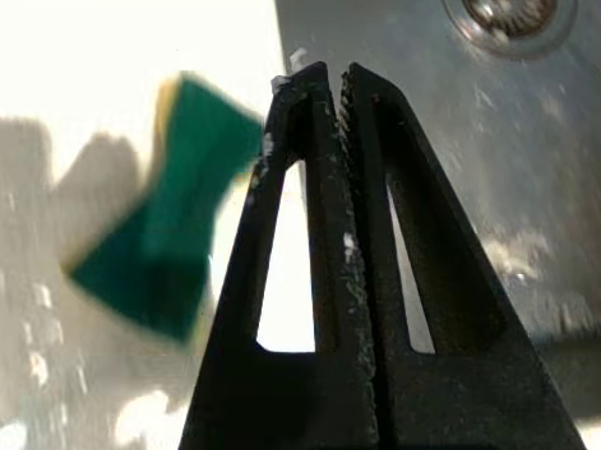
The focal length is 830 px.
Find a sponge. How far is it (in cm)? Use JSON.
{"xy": [169, 223], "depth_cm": 30.0}
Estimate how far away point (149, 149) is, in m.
0.321
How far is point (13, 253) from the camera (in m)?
0.294
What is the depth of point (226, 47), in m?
0.340
